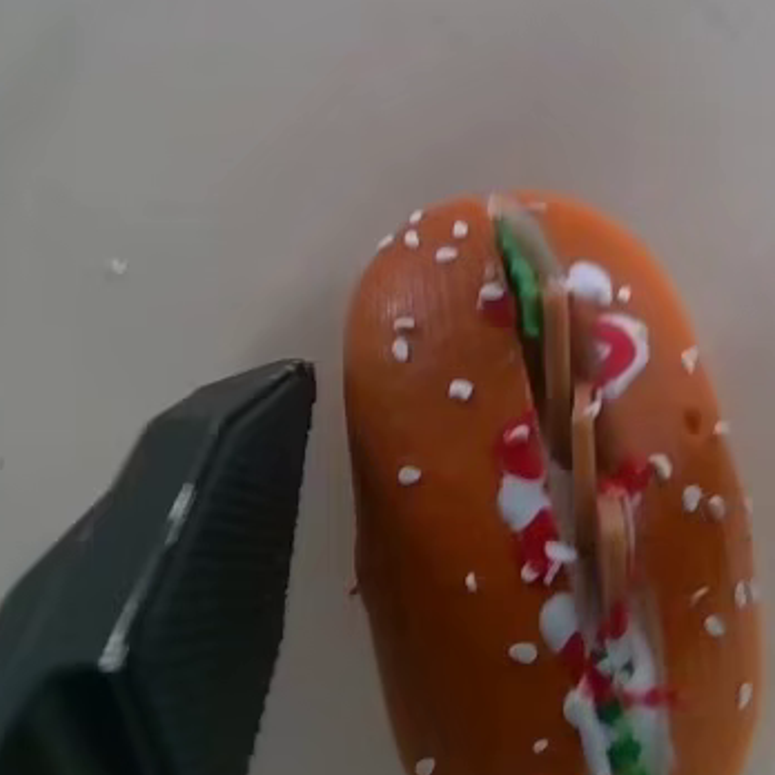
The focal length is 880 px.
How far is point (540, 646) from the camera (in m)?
0.086
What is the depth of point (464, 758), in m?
0.088
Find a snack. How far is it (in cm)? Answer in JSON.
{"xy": [555, 571], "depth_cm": 8.8}
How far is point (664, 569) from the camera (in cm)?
9.2
